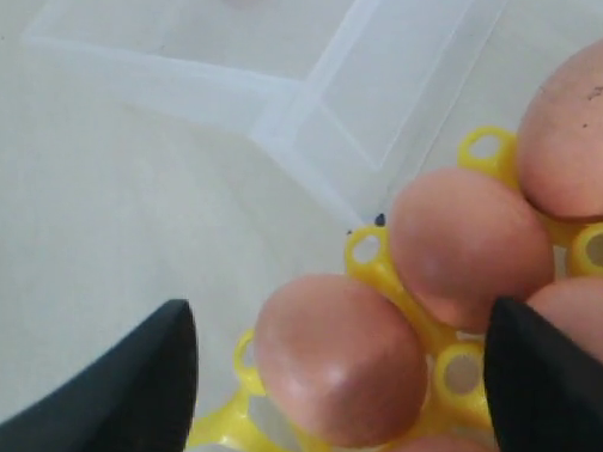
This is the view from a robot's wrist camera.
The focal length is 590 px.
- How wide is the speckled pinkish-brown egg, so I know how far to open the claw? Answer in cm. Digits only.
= 4.9
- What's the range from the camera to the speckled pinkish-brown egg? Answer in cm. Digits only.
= 15.0
